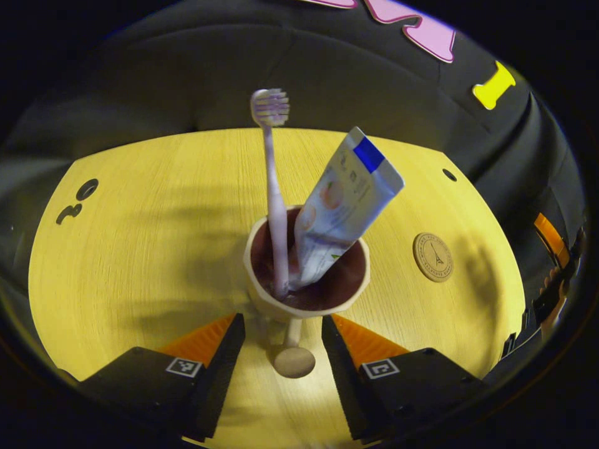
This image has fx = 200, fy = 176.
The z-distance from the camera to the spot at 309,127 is 36.1 cm.
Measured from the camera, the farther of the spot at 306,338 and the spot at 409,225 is the spot at 409,225.
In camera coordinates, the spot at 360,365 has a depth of 6.5 cm.
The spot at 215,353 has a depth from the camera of 7.4 cm.
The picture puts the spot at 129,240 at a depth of 17.3 cm.
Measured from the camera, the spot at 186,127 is 27.3 cm away.
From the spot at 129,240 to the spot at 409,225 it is 38.8 cm.
